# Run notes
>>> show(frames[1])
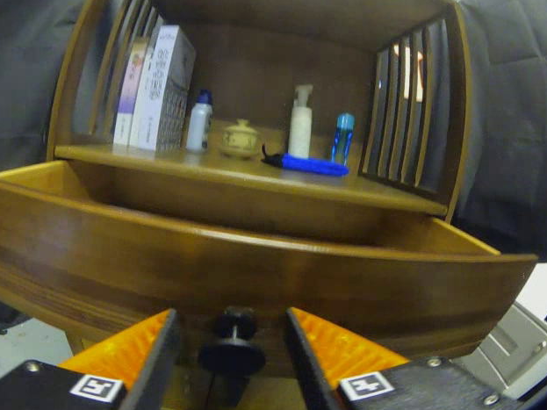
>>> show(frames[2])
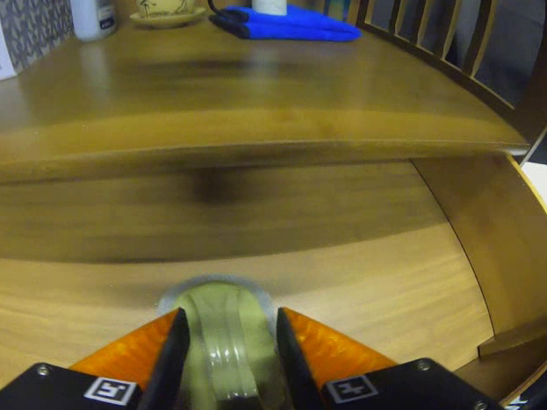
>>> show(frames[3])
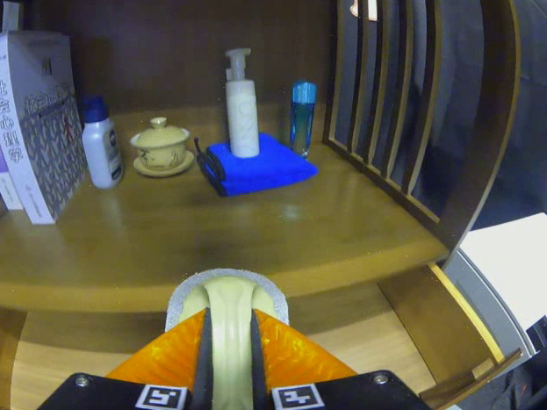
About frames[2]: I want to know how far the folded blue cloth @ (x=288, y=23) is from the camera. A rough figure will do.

Around 21 centimetres.

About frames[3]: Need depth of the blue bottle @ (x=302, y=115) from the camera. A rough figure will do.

Around 39 centimetres.

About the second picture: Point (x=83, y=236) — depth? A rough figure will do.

Around 18 centimetres.

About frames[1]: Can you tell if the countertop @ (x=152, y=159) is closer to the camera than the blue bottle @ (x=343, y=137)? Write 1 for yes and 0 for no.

1

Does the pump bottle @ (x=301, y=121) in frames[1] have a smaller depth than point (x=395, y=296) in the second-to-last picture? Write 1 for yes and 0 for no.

0

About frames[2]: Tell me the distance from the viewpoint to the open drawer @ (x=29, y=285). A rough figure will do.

Around 15 centimetres.

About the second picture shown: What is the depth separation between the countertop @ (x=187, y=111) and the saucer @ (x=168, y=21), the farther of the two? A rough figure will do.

Around 10 centimetres.

